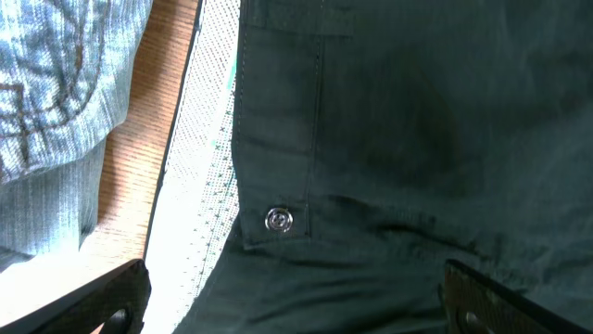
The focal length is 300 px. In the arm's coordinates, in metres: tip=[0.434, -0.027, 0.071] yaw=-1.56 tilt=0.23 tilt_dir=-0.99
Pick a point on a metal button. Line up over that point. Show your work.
Metal button: at (279, 218)
Where the gripper would land: (268, 185)
Offset right in the picture: about 0.005 m
Offset up in the picture: about -0.019 m
Picture right, in the arm's axes = (cos(yaw), sin(yaw)) = (cos(-1.56), sin(-1.56)) = (0.011, -1.000)
Picture up, in the arm's axes = (-sin(yaw), cos(yaw)) = (1.000, 0.011)
Move = offset right * picture right + offset up * picture up = 0.005 * (0.011, -1.000) + (-0.019) * (1.000, 0.011) = (-0.019, -0.005) m
Goal = tip + move = (0.434, -0.027) + (-0.019, -0.005) = (0.415, -0.032) m
Length of the move = sqrt((-0.019)^2 + (-0.005)^2) = 0.01965 m
Lined up already (within 0.02 m)? 0.01965 < 0.02, so yes
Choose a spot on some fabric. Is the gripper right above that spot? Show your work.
Fabric: at (412, 134)
Where the gripper would land: (268, 185)
Offset right in the picture: about 0.084 m
Offset up in the picture: about 0.025 m
Picture right, in the arm's axes = (cos(yaw), sin(yaw)) = (cos(-1.56), sin(-1.56)) = (0.011, -1.000)
Picture up, in the arm's axes = (-sin(yaw), cos(yaw)) = (1.000, 0.011)
Move = offset right * picture right + offset up * picture up = 0.084 * (0.011, -1.000) + 0.025 * (1.000, 0.011) = (0.026, -0.084) m
Goal = tip + move = (0.434, -0.027) + (0.026, -0.084) = (0.460, -0.111) m
Length of the move = sqrt(0.026^2 + (-0.084)^2) = 0.088 m
Lined up (within 0.02 m)? 0.088 >= 0.02, so no
